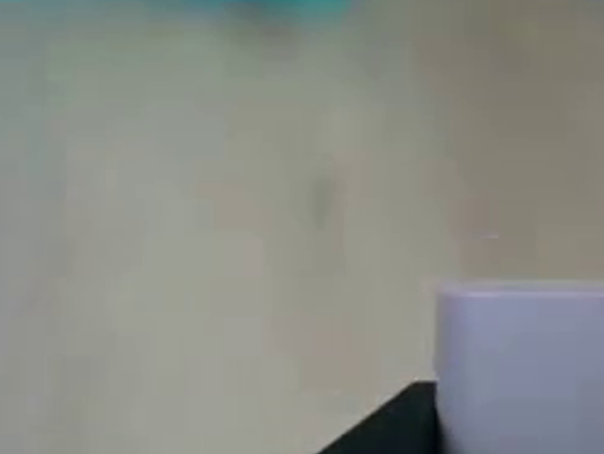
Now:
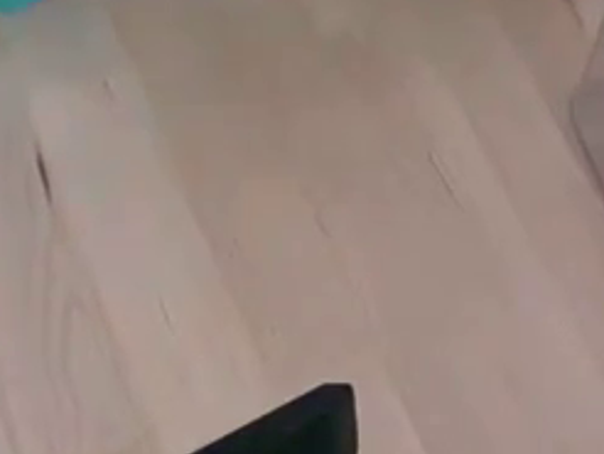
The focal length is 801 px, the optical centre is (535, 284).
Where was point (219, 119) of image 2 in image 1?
[514, 159]
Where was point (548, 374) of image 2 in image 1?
out of view
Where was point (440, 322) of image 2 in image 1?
out of view
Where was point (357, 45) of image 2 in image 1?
out of view
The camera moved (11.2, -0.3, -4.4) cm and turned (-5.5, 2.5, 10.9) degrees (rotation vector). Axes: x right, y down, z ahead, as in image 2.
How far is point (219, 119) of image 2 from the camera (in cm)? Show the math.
Match in image 1: (514, 159)
Lens distortion: small
With the camera's turn undone = (514, 159) rotated by (5.5, -2.5, -10.9) degrees = (447, 89)
Shift in x = 447 - 219 = 228 px
Pixels from centre = 447 - 535 = -88 px
Depth = (focal length * move right - pixels from centre * move ahead) / shift = (801 * 11.2 - (-88) * (-4.4)) / 228 = (8971.2 - 387.2) / 228 = 8584 / 228 = 37.6 cm
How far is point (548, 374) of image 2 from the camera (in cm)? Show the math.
Match in image 1: out of view, so can't triangulate
Depth: about 37.3 cm
